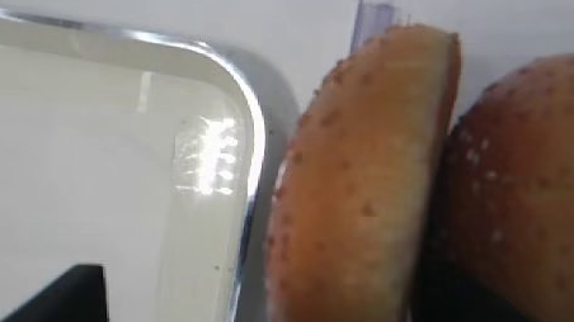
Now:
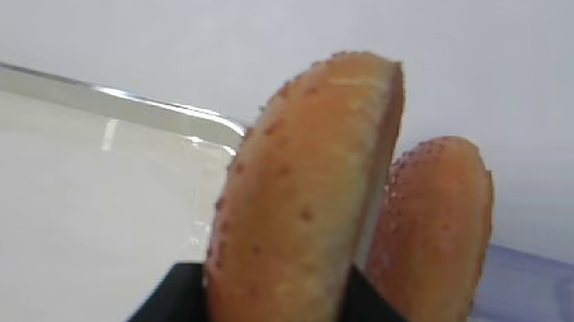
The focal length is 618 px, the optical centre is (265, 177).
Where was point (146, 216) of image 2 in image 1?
[114, 188]
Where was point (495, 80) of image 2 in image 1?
out of view
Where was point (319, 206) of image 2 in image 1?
moved
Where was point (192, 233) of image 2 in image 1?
[179, 210]
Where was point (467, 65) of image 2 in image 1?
out of view
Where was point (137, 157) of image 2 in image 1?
[93, 107]
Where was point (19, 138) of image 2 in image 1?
out of view
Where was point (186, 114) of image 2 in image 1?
[145, 42]
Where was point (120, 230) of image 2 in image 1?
[81, 209]
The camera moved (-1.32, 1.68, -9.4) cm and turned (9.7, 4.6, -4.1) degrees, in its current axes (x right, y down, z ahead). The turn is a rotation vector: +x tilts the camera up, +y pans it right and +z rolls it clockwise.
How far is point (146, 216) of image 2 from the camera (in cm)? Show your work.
Match in image 1: (114, 188)
Lens distortion: small
Corrected for the turn = (114, 188) rotated by (-9.7, -4.6, 4.1) degrees = (53, 282)
Parallax in x = 53 - 146 = -93 px
Pixels from centre = 53 - 265 = -212 px
Depth = (focal length * move right - pixels from centre * move ahead) / parallax = (618 * (-1.32) - (-212) * (-9.4)) / (-93) = (-815.76 - 1992.8) / (-93) = -2808.56 / (-93) = 30.2 cm
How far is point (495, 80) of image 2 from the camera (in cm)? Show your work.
Match in image 1: out of view, so can't triangulate
Depth by eye: about 29.0 cm
